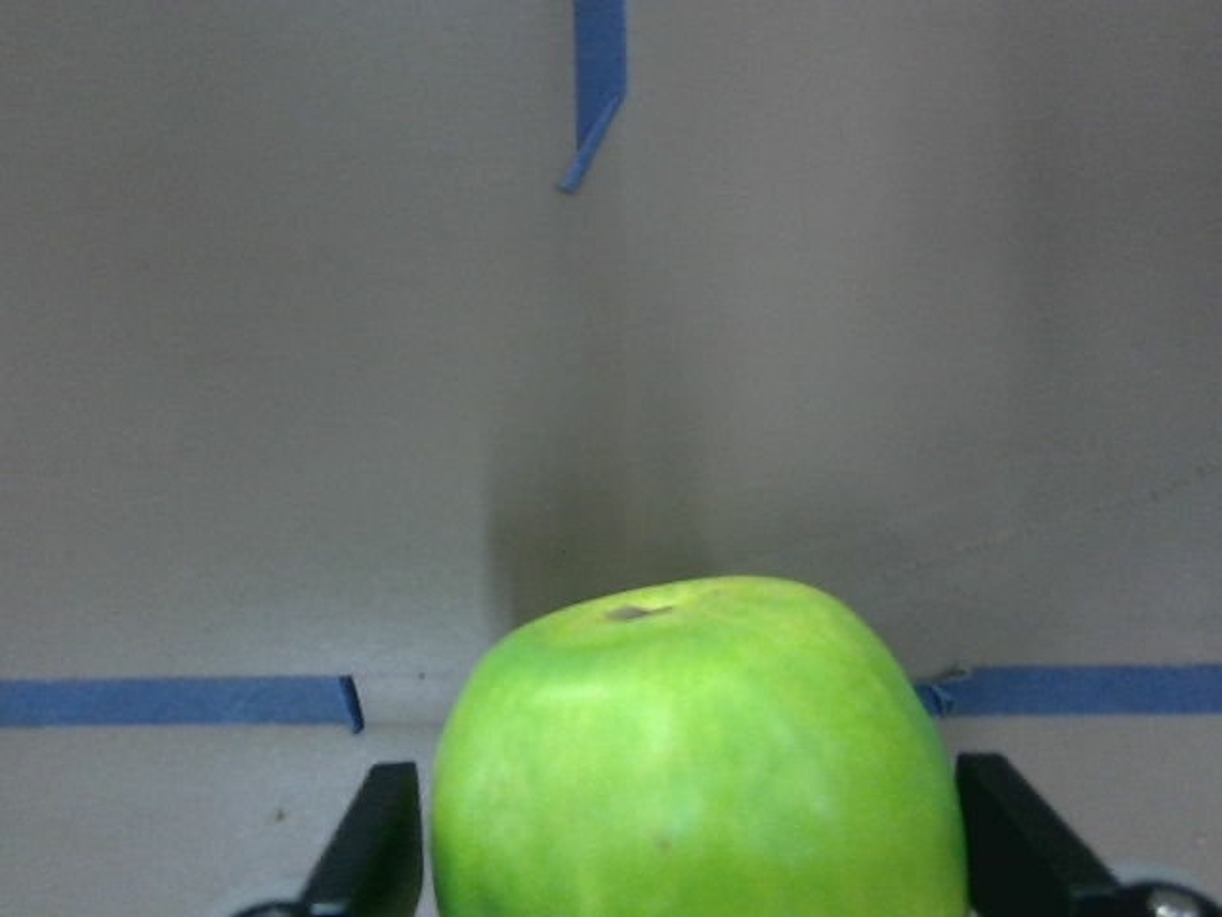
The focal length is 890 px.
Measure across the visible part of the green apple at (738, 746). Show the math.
Physical size ≈ 8.3 cm
Edge pixels: (440, 746), (942, 746)
Size in pixels = 942 − 440 = 502 px
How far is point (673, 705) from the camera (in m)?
0.129
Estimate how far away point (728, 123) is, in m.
0.172
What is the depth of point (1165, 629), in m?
0.173
